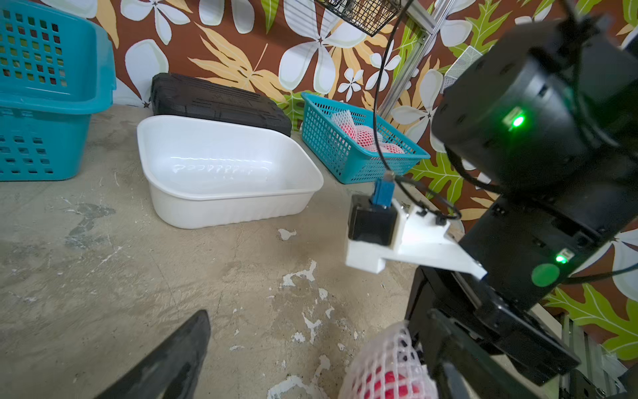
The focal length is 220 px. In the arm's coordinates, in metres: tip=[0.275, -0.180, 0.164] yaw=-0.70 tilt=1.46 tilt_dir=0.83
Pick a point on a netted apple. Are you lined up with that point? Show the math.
Netted apple: at (382, 373)
Spot straight below the gripper: below the picture
Error right in the picture ≈ 0.083 m
Error up in the picture ≈ 0.019 m
Picture right, in the arm's axes = (cos(yaw), sin(yaw)) = (cos(-0.70), sin(-0.70)) = (0.765, -0.644)
Picture up, in the arm's axes = (-sin(yaw), cos(yaw)) = (0.644, 0.765)
Move = error right · picture right + error up · picture up = 0.083 · (0.765, -0.644) + 0.019 · (0.644, 0.765) = (0.076, -0.039) m
Target = tip + move = (0.275, -0.180) + (0.076, -0.039) = (0.351, -0.219) m
Distance to move = √(0.076² + (-0.039)²) = 0.085 m
Lined up (within 0.02 m)? 0.085 ≥ 0.02, so no
